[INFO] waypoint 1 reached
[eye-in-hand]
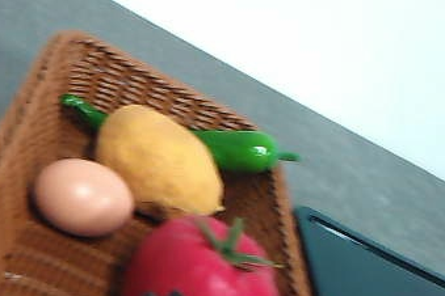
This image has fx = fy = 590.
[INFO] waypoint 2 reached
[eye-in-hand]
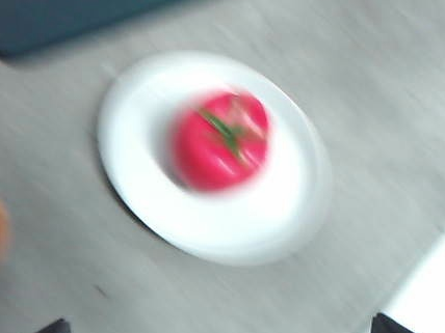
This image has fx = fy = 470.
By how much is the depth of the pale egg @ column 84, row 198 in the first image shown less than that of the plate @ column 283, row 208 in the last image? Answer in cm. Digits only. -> 6.3
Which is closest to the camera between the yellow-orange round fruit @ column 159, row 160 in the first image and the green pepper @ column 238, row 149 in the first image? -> yellow-orange round fruit
